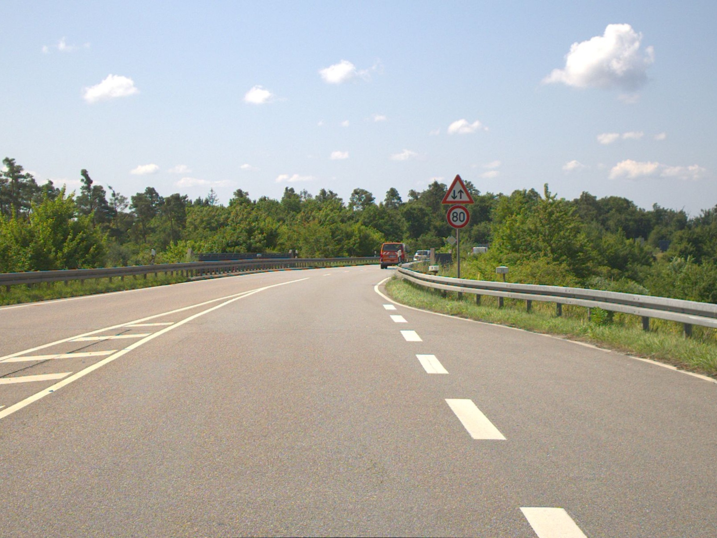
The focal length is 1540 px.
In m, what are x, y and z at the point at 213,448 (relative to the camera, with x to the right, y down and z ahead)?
(-1.06, 1.31, 11.27)

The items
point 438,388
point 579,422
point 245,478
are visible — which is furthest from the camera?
point 438,388

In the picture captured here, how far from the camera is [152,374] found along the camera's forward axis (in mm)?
17393

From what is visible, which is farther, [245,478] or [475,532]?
[245,478]

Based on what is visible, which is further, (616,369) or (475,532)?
(616,369)

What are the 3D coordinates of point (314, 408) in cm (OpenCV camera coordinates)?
(-40, 127, 1404)

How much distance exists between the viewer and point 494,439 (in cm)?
1198

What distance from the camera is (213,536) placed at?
314 inches

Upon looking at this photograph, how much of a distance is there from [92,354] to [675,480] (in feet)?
39.0

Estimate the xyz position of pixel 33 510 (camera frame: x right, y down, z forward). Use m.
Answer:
(-1.84, 1.36, 8.67)

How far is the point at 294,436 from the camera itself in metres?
12.0

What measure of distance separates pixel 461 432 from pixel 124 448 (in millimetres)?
2744

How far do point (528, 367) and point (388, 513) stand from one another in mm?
10552

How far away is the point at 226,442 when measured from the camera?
11.6 meters

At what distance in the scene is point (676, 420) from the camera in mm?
13561

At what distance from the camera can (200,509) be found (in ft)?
28.8

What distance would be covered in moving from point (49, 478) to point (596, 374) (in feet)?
31.5

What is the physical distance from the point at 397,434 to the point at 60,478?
3.30m

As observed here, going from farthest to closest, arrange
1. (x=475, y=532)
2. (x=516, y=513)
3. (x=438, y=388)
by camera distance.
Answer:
(x=438, y=388)
(x=516, y=513)
(x=475, y=532)

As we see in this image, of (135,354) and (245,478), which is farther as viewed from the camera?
(135,354)

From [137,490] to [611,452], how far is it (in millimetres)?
3774

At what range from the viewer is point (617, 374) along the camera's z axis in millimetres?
18161

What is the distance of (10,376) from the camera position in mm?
16886
